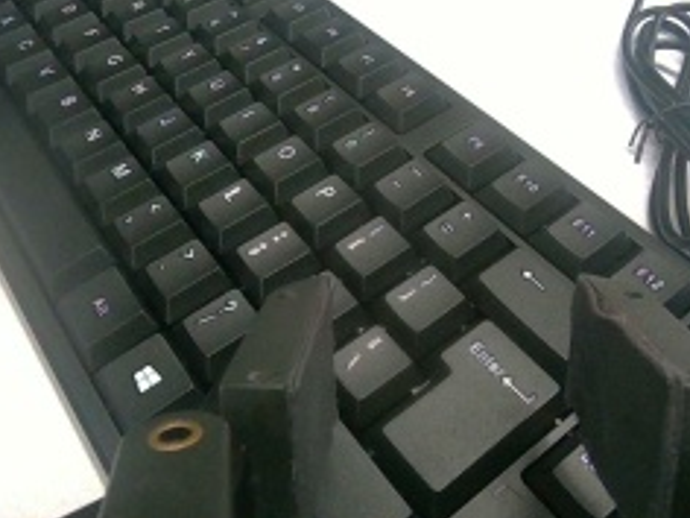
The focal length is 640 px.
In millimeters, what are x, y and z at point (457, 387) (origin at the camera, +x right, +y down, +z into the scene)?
(23, 26, 125)

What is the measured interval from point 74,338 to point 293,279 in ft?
0.166

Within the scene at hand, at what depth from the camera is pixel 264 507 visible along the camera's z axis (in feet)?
0.244

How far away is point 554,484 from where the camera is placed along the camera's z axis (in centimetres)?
11.3

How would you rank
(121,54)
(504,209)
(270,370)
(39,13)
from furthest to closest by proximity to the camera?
1. (39,13)
2. (121,54)
3. (504,209)
4. (270,370)

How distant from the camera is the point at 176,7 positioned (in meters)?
0.224

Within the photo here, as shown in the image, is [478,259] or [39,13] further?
[39,13]

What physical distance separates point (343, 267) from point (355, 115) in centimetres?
5.2

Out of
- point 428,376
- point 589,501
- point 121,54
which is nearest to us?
point 589,501

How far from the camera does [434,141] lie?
0.570 feet

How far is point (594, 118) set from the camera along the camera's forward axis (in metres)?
0.204

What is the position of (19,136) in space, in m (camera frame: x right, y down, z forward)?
(-0.093, -0.035, 0.192)

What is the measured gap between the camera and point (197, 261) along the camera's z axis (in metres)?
0.153

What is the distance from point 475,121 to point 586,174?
1.63 inches

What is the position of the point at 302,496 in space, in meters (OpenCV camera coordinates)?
(-0.005, 0.028, 0.075)

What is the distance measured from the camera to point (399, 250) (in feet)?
0.482

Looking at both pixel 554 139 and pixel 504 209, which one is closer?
pixel 504 209

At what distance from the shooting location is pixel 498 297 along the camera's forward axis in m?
0.136

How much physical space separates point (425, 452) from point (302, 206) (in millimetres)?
69

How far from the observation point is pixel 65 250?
0.531 feet

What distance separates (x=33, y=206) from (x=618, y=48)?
19.8 centimetres

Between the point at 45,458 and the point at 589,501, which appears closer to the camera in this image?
the point at 589,501

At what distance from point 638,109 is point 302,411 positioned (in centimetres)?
17.9
